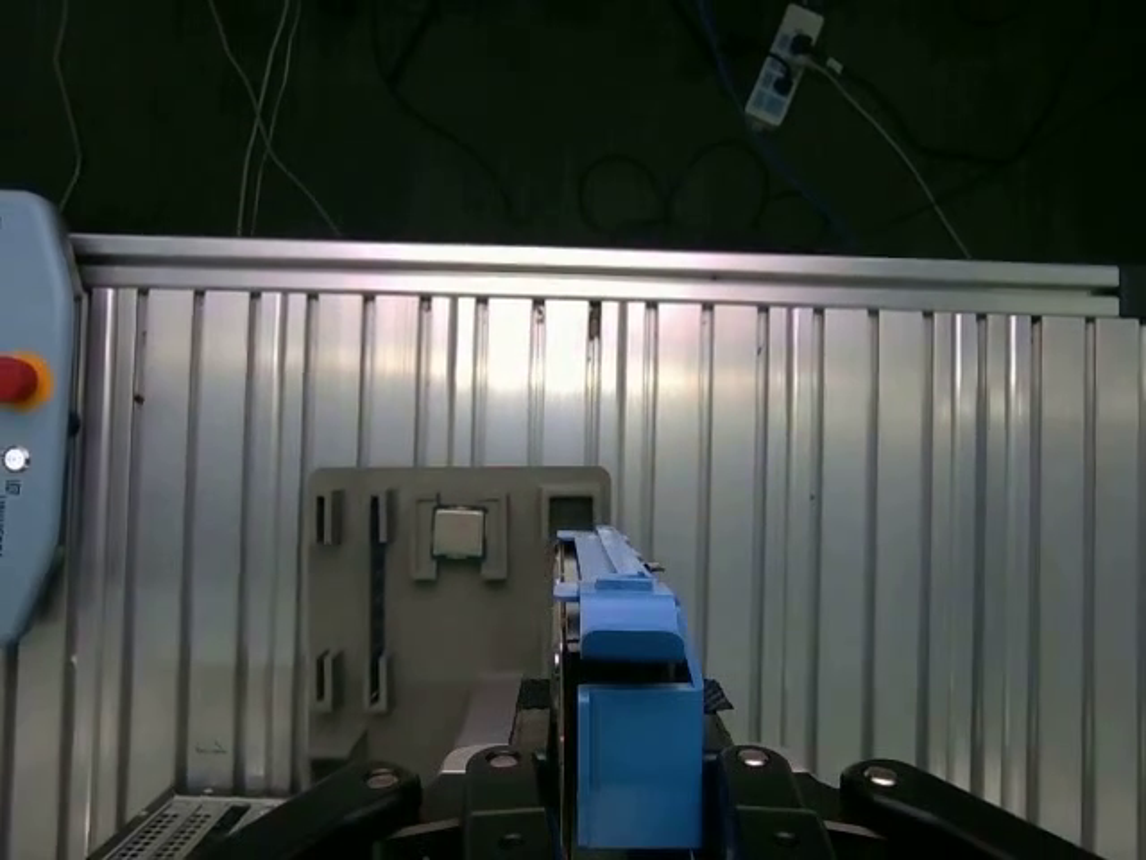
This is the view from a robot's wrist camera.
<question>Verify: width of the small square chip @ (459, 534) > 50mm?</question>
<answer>No</answer>
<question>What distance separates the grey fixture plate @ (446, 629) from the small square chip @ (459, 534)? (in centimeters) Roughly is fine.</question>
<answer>Approx. 7cm</answer>
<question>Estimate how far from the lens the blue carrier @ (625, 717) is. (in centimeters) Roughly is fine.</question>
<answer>Approx. 11cm</answer>
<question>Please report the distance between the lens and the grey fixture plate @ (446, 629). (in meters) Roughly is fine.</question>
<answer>Approx. 0.49m</answer>
